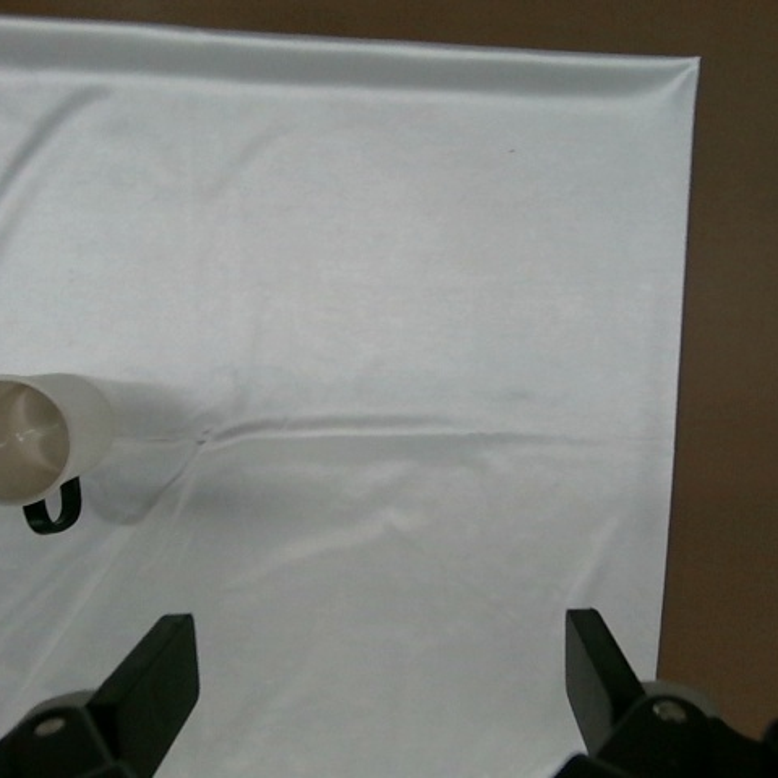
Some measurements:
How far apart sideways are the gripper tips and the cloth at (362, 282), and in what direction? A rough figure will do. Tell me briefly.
4 cm left.
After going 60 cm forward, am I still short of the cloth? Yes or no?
no
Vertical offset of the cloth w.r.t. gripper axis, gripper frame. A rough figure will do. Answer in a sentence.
Moving 11 cm up aligns it.
